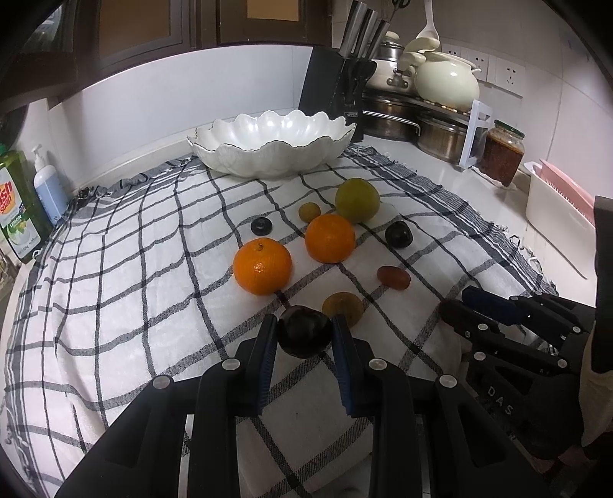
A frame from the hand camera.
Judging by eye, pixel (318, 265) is 20.6 centimeters from the camera.
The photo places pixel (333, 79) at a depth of 36.4 centimeters.
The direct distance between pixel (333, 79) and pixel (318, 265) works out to 39.9 centimeters.
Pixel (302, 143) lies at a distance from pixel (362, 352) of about 44.0 centimeters.
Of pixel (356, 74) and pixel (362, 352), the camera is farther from pixel (356, 74).
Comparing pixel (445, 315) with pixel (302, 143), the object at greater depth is pixel (302, 143).
